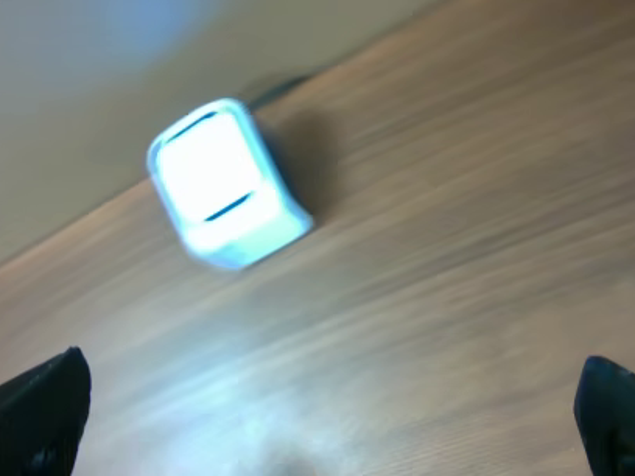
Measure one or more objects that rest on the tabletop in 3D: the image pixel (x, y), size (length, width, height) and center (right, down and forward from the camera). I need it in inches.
- white plastic box: [218, 182], [4.6, 4.1, 3.5], [-2.9, -1.6, 17.6] in

